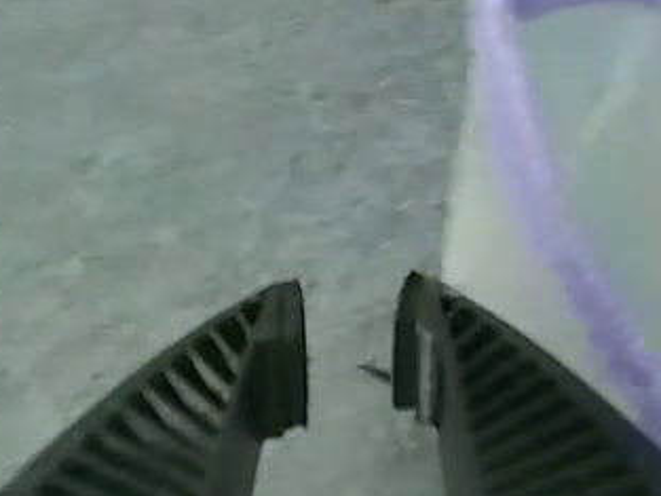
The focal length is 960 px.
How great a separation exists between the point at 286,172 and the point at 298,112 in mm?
22

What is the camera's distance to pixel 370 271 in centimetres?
29.1

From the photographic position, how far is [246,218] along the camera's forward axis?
29.5cm

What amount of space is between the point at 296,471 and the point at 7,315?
93mm

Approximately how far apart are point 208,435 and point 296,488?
170 millimetres

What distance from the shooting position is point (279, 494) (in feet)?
0.871

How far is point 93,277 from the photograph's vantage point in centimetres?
28.5

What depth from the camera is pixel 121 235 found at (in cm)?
29.0

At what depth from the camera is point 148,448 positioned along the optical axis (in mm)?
98

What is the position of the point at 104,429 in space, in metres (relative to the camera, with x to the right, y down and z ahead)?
(-0.023, 0.018, 0.101)

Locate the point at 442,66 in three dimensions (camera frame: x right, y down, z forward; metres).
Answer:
(0.038, -0.062, 0.321)

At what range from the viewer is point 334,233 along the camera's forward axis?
295mm

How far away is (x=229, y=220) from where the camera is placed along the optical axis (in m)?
0.294

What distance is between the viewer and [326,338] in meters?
0.282

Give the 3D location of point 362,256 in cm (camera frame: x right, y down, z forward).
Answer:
(1.0, 0.3, 29.2)
